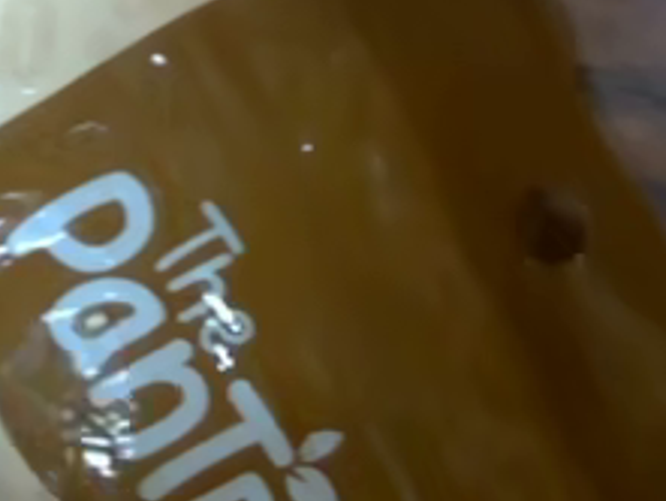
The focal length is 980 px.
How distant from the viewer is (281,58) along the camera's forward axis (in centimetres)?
9.8

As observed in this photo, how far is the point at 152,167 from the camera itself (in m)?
0.094

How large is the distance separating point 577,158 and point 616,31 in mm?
13

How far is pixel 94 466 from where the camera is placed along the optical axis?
0.320 feet

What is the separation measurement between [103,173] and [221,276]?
0.015m

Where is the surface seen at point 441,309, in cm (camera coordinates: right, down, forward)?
(1.0, 0.6, 10.4)

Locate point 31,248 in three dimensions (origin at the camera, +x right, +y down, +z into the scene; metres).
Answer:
(-0.029, 0.000, 0.093)

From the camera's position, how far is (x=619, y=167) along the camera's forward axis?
115 mm

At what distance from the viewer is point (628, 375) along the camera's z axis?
0.114 metres

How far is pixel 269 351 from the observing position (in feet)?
0.323

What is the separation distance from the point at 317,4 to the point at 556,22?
0.028 m

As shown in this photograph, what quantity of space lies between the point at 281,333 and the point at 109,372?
0.057 ft

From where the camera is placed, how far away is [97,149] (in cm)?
9.4

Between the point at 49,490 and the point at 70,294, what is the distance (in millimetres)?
22

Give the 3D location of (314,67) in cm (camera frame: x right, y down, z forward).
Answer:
(-0.2, -1.8, 9.9)

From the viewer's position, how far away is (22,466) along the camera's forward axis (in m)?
0.098

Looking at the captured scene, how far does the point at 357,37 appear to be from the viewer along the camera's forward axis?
0.332ft

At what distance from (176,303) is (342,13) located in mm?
33
